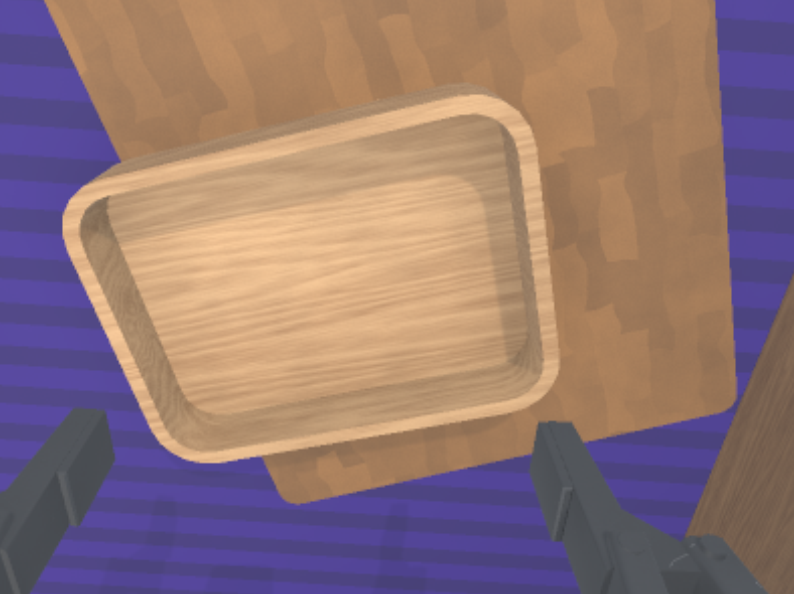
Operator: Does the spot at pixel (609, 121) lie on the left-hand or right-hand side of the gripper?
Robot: right
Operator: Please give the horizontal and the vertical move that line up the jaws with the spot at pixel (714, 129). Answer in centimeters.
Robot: right: 15.0 cm; up: 5.1 cm
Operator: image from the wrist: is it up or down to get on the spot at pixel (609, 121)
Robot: up
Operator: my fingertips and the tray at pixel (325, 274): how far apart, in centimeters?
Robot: 12.1 cm
